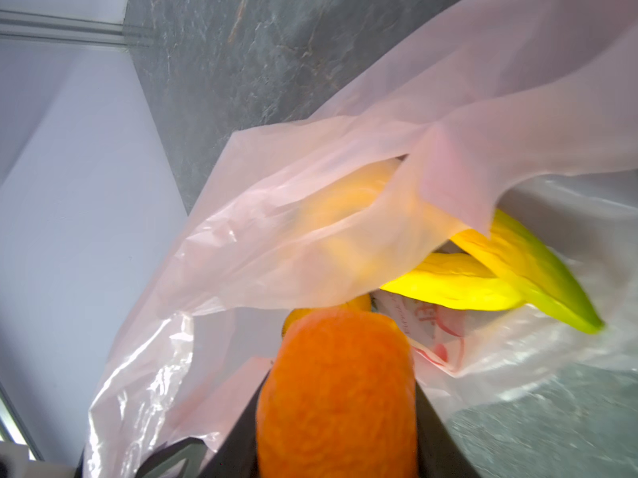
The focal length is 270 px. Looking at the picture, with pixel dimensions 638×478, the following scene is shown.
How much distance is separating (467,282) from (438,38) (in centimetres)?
13.2

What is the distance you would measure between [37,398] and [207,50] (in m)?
0.680

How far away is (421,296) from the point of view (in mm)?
176

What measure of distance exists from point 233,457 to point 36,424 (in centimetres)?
77.9

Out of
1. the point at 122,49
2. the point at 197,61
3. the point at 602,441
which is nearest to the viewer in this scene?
the point at 602,441

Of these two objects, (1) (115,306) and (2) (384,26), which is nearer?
(2) (384,26)

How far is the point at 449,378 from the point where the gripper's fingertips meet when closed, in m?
0.105

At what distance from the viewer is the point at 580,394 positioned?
15.0cm

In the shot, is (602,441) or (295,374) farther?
(602,441)

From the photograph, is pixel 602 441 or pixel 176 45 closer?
pixel 602 441

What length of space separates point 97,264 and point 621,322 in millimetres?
776

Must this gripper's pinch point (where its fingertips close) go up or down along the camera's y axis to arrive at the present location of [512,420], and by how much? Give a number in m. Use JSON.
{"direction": "down", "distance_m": 0.077}

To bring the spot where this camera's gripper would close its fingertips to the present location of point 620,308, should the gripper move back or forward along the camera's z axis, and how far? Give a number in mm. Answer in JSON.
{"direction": "forward", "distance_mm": 28}

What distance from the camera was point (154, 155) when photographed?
0.653 m

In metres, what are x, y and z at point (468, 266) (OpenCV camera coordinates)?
(0.087, 0.015, 0.151)

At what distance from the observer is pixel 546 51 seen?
0.114m

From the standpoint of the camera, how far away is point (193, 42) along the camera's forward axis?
36.0cm

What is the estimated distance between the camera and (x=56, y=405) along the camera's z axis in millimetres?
580

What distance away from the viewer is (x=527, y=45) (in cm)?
11.8

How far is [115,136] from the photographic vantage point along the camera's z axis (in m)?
0.615

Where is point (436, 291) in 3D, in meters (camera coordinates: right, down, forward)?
(0.074, 0.031, 0.164)

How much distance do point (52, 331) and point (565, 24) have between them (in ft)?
2.686

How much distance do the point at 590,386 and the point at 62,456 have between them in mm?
866

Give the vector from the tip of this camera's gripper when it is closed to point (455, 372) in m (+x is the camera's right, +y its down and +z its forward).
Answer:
(0.077, 0.028, 0.064)

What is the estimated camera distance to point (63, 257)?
0.572 meters

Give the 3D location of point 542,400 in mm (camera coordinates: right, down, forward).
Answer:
(147, 100, 168)

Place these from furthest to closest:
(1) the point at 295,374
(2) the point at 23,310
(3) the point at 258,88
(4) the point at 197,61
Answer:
(2) the point at 23,310
(4) the point at 197,61
(3) the point at 258,88
(1) the point at 295,374
